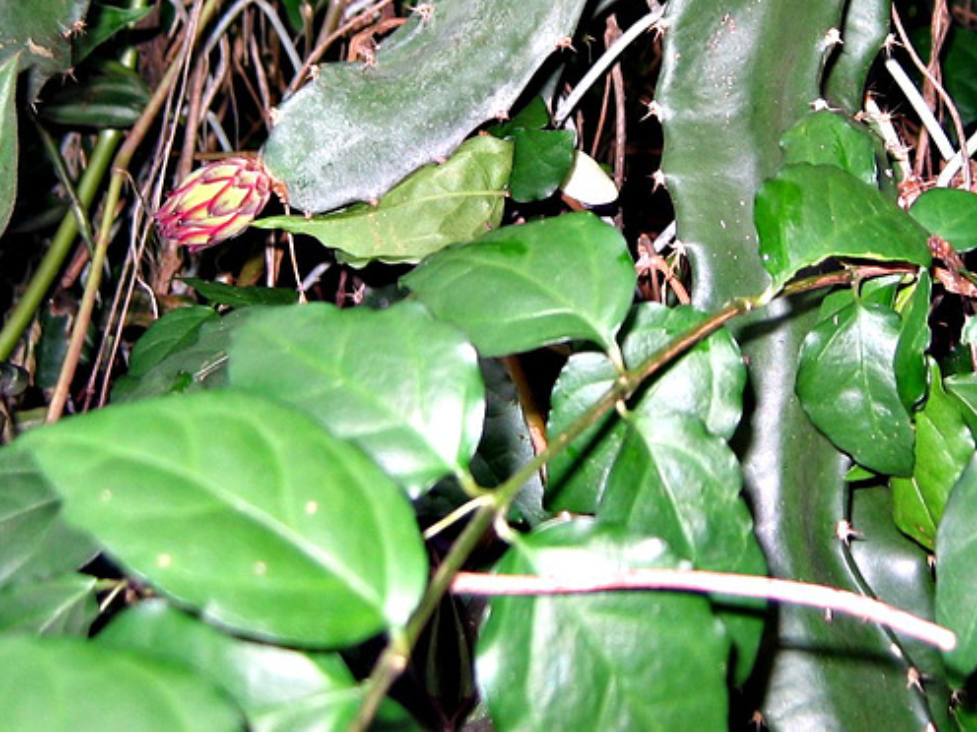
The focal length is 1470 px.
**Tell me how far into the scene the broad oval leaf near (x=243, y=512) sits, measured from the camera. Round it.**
32 centimeters

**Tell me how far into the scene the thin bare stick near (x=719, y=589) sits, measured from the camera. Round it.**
35 centimeters

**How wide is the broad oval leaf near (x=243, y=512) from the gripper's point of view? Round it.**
5 centimeters

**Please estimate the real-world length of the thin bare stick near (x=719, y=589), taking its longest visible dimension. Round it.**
12 centimeters

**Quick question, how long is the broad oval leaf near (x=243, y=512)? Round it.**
9 centimeters

